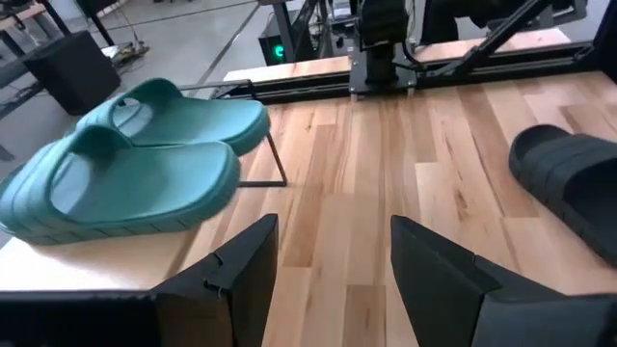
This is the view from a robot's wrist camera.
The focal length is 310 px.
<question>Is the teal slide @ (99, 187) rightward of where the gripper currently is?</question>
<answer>no</answer>
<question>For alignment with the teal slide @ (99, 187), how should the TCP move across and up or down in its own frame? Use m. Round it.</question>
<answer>0.21 left; 0.05 down</answer>
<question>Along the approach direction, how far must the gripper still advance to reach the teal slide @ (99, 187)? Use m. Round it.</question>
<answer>0.17</answer>
